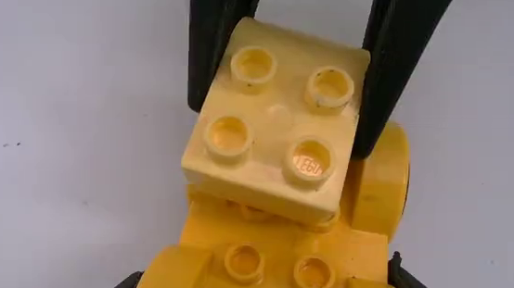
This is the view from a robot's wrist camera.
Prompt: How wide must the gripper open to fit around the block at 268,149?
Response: 32 mm.

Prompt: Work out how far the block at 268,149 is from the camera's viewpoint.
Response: 75 mm.

